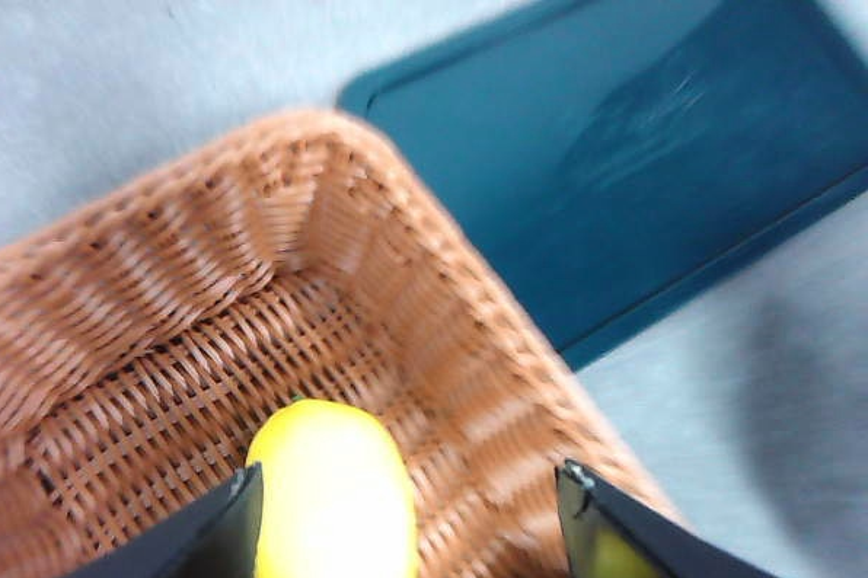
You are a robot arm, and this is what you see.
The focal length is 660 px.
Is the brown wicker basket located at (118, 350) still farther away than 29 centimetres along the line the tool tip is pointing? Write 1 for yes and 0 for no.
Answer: 0
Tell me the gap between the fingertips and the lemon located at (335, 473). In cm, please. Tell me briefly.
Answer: Something like 7.9 centimetres.
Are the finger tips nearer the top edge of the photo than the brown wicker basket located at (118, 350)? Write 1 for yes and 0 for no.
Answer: 0.
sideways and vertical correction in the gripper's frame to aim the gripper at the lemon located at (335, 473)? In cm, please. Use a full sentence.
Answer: The gripper should go 2.4 centimetres to the left and 3.7 centimetres down.
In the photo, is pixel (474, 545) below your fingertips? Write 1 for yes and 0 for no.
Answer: 1.
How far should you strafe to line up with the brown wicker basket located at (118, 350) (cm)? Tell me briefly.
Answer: Maybe 11.2 centimetres to the left.
